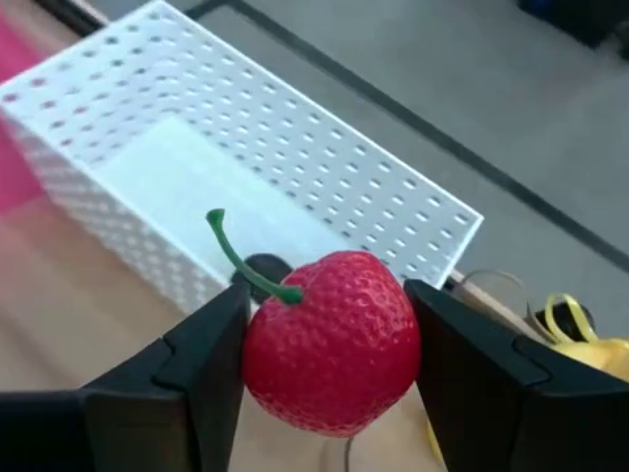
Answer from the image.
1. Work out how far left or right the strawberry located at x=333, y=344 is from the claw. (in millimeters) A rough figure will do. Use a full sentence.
Measured left/right from the fingertips, the strawberry located at x=333, y=344 sits 3 millimetres left.
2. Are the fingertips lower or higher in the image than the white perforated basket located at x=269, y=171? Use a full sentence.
In the image, the fingertips appear lower than the white perforated basket located at x=269, y=171.
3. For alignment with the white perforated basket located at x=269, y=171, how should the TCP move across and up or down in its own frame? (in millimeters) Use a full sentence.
To center the white perforated basket located at x=269, y=171 on the tool axis, the gripper moves 33 millimetres left and 26 millimetres down.
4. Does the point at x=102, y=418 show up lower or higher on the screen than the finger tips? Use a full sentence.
The point at x=102, y=418 is lower in the picture.
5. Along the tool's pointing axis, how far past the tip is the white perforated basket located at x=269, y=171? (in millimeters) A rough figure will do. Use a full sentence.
The white perforated basket located at x=269, y=171 lies ahead of the gripper tips, along the gripper axis, by 278 millimetres.
